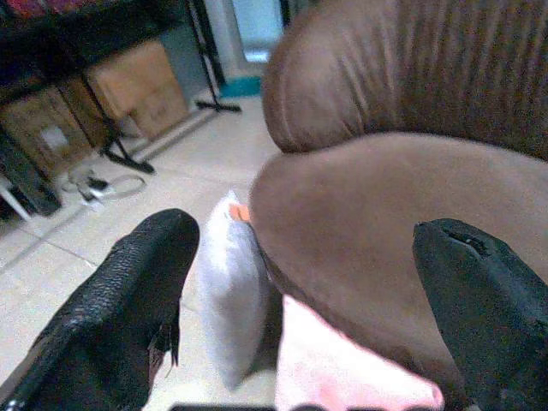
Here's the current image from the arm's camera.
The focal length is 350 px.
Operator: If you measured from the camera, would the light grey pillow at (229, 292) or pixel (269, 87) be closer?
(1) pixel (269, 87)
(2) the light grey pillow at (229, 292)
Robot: (2) the light grey pillow at (229, 292)
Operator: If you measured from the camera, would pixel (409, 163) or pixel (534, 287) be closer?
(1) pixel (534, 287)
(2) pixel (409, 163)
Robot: (1) pixel (534, 287)
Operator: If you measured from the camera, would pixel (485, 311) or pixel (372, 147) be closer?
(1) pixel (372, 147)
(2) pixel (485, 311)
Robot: (2) pixel (485, 311)
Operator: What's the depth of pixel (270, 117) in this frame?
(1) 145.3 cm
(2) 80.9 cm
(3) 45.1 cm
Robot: (2) 80.9 cm
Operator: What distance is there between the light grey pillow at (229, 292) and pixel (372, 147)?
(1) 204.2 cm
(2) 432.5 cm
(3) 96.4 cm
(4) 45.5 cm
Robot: (4) 45.5 cm
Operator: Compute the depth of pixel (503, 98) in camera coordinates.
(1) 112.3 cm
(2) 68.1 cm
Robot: (2) 68.1 cm
